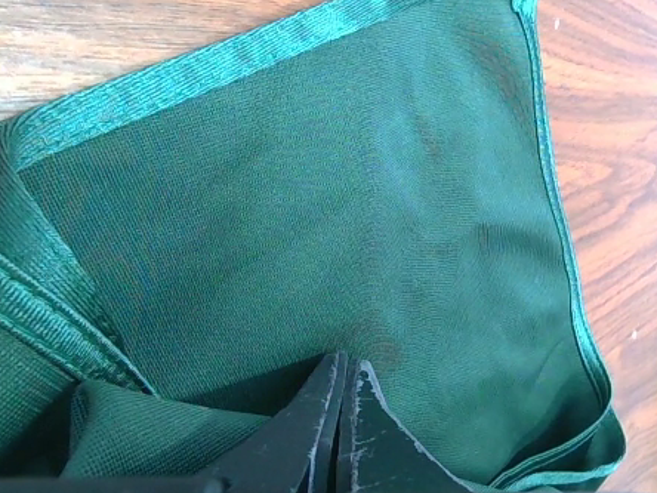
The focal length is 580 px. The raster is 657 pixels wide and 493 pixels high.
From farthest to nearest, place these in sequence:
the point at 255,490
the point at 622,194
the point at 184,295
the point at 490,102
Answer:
the point at 622,194, the point at 490,102, the point at 184,295, the point at 255,490

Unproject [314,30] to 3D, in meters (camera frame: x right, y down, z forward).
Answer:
(-0.003, -0.052, 0.143)

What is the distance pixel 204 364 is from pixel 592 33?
0.215 metres

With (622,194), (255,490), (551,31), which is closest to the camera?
(255,490)

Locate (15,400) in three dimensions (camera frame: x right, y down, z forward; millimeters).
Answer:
(-52, 26, 98)

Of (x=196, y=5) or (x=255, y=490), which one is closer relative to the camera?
(x=255, y=490)

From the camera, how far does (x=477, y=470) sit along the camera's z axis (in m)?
0.194

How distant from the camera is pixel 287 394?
140 mm

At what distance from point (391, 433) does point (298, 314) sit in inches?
2.13

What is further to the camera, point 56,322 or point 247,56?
point 247,56

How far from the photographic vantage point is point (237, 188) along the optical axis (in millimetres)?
130

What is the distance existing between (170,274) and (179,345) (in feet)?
0.049

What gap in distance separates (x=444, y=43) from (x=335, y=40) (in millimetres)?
44

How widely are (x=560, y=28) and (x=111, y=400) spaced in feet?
0.686

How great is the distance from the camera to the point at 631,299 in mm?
283

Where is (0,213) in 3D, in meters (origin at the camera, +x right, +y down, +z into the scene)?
(-0.054, -0.005, 0.099)

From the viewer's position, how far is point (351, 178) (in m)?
0.151

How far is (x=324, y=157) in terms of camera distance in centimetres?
14.5

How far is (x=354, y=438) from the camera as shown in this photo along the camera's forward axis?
90mm

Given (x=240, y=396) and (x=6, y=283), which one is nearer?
(x=6, y=283)

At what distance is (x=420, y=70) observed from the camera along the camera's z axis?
0.168m

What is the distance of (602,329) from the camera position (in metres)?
0.264

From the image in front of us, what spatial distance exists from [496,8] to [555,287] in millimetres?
105
